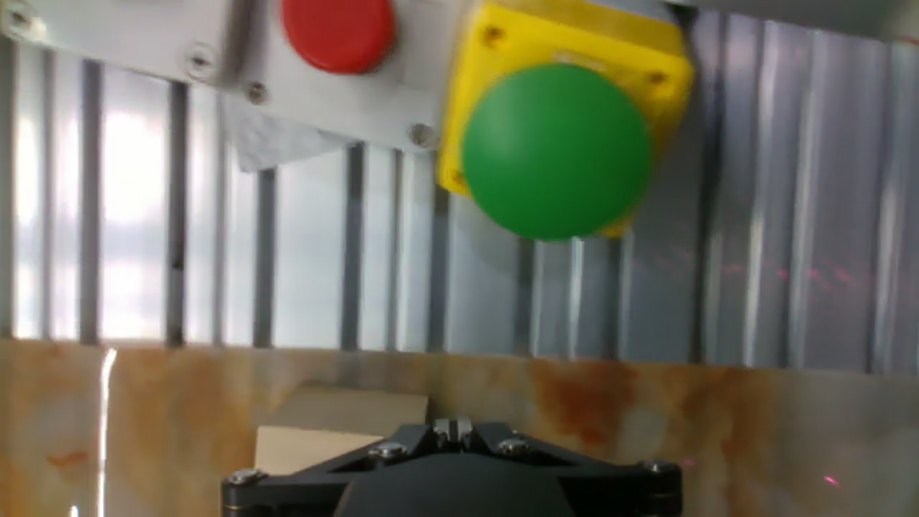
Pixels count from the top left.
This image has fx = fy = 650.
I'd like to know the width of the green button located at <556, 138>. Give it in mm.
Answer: 57
